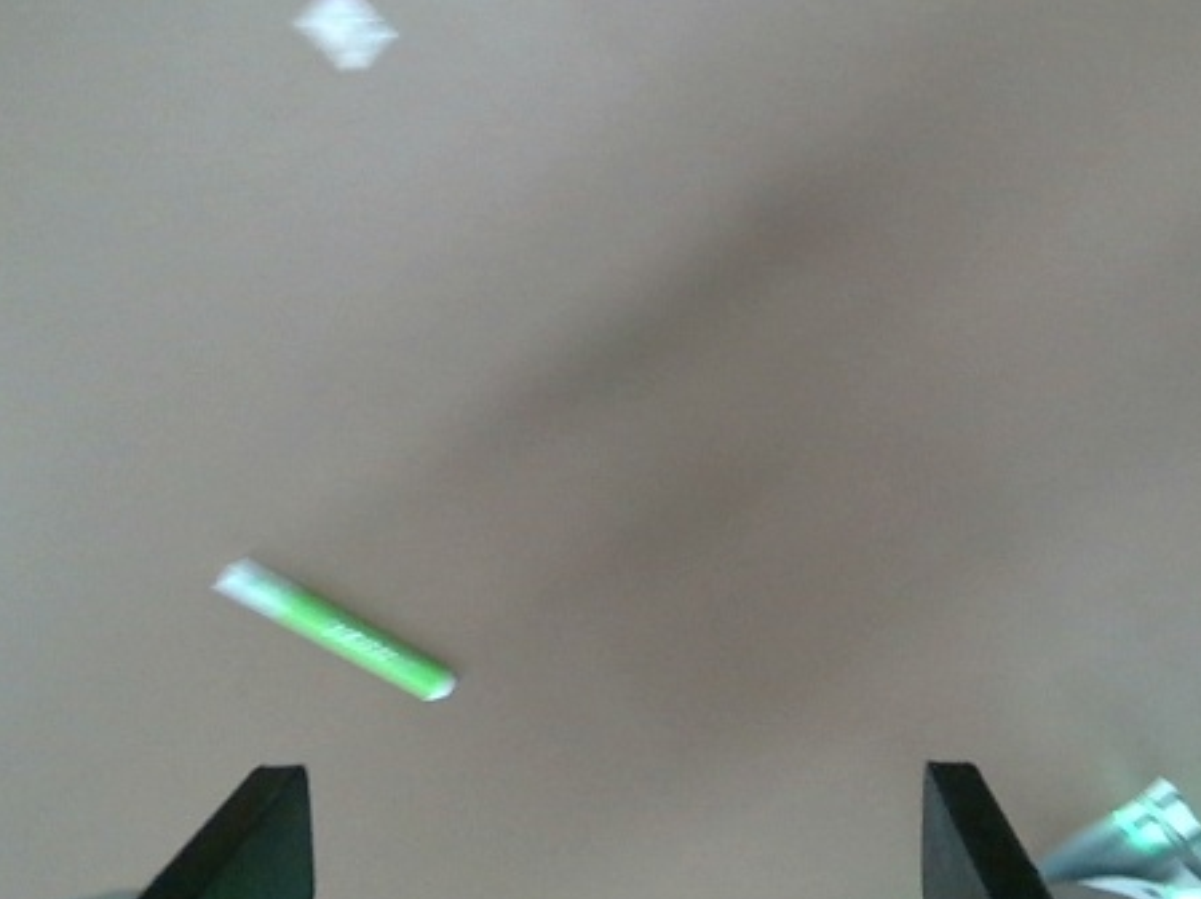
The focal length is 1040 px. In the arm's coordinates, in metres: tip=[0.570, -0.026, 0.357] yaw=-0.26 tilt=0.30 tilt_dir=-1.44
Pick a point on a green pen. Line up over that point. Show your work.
Green pen: pixel (252, 584)
Going straight down, the gripper lands at: (574, 256)
Offset right in the picture: about -0.177 m
Offset up in the picture: about -0.165 m
Picture right, in the arm's axes = (cos(yaw), sin(yaw)) = (cos(-0.26), sin(-0.26)) = (0.966, -0.257)
Picture up, in the arm's axes = (-sin(yaw), cos(yaw)) = (0.257, 0.966)
Move = offset right * picture right + offset up * picture up = -0.177 * (0.966, -0.257) + (-0.165) * (0.257, 0.966) = (-0.213, -0.114) m
Goal = tip + move = (0.570, -0.026) + (-0.213, -0.114) = (0.357, -0.140) m
Length of the move = sqrt((-0.213)^2 + (-0.114)^2) = 0.242 m
Lined up before moving (within 0.02 m)? 0.242 >= 0.02, so no
